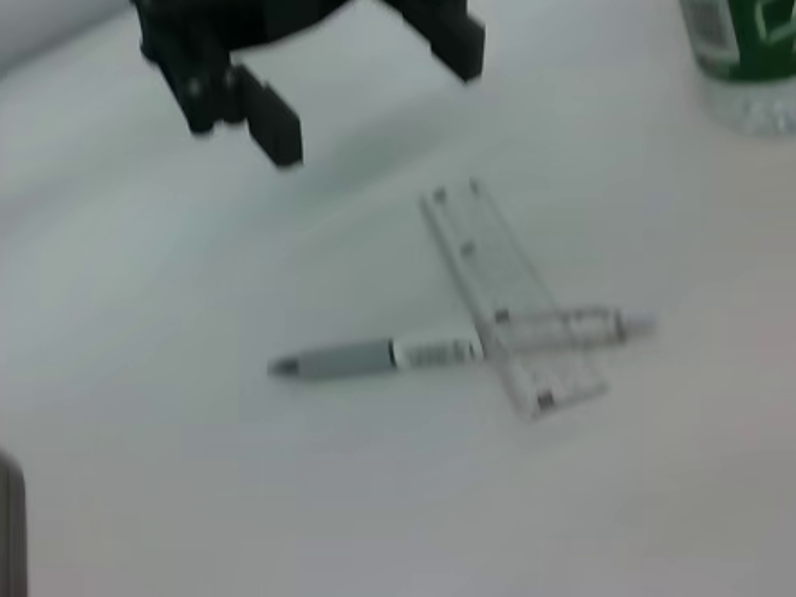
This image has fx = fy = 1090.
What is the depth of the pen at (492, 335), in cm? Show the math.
Physical span ≈ 14.6 cm
Opposite edges: (270, 365), (646, 316)
Span in pixels = √((646 - 270)² + (365 - 316)²) = 379 px
Distance from the camera = focal length × physical span / span in pixels = 1090 × 14.6 / 379 = 42.0 cm
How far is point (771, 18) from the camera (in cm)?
40.2
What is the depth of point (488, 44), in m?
0.581
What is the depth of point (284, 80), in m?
0.639
